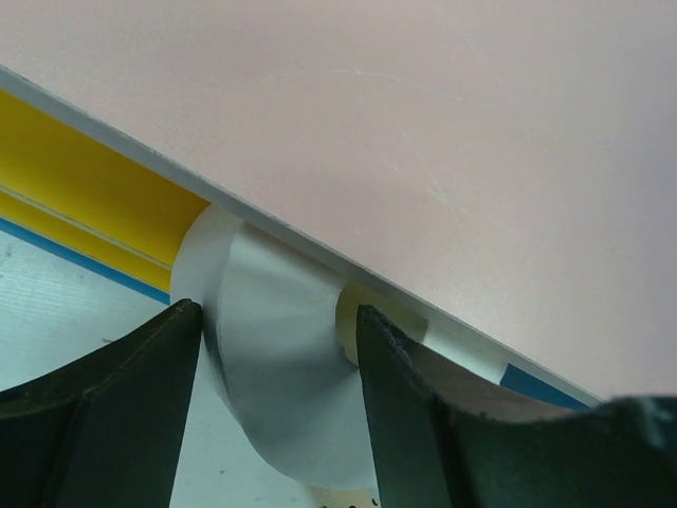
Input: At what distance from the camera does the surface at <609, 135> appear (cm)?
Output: 16.7 cm
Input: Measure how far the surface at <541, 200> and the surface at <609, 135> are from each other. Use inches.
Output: 1.8 in
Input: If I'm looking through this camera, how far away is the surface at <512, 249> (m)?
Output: 0.139 m
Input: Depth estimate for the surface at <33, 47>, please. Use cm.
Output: 8.1 cm
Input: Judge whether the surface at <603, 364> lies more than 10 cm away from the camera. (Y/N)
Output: Y
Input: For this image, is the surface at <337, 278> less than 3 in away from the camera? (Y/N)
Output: N
